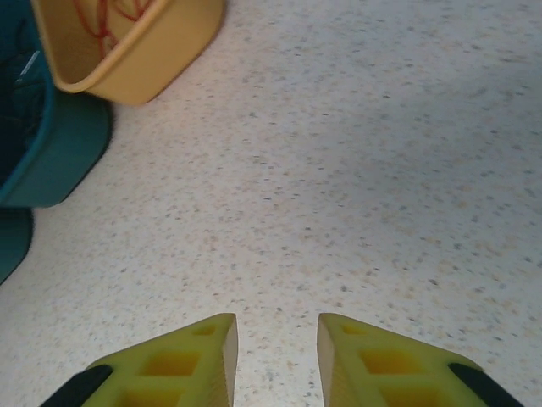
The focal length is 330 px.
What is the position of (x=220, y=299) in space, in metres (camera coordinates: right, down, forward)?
(-0.038, 0.068, 0.243)

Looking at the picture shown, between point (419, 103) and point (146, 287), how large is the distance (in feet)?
0.819

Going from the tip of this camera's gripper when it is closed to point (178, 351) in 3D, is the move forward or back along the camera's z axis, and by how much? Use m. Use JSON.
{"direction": "back", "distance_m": 0.022}

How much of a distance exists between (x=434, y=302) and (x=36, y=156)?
12.70 inches

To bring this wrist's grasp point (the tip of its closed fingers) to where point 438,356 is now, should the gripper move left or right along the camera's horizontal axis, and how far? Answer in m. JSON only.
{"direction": "right", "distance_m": 0.032}

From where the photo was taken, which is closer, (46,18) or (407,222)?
(407,222)

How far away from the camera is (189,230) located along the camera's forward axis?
26.8 centimetres

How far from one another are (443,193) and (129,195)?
0.856 feet

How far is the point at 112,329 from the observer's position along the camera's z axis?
0.295 m

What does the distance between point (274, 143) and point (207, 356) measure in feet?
0.624

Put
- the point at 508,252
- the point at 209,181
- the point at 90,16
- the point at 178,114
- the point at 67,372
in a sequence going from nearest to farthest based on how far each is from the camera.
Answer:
1. the point at 508,252
2. the point at 209,181
3. the point at 178,114
4. the point at 67,372
5. the point at 90,16

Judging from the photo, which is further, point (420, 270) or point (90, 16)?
point (90, 16)

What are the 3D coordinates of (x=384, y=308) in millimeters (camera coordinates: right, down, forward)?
(64, 58, 189)

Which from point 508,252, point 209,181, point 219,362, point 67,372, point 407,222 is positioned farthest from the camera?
point 67,372

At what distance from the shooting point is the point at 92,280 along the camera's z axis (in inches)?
12.51

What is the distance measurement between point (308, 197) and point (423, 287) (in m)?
0.087

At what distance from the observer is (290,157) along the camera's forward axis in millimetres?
233

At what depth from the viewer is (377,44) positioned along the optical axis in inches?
8.44

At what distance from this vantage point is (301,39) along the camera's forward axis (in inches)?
9.59

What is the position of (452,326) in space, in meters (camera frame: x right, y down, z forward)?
(0.094, 0.062, 0.171)

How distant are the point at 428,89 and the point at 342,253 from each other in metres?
0.110

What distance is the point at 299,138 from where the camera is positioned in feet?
0.761

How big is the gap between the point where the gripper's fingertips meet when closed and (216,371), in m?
0.030

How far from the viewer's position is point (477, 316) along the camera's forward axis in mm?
167

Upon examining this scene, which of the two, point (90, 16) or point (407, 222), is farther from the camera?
point (90, 16)

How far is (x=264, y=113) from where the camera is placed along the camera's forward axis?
24.9 centimetres

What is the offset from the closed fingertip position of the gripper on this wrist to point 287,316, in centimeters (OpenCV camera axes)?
(0.9, 3.7, 12.4)
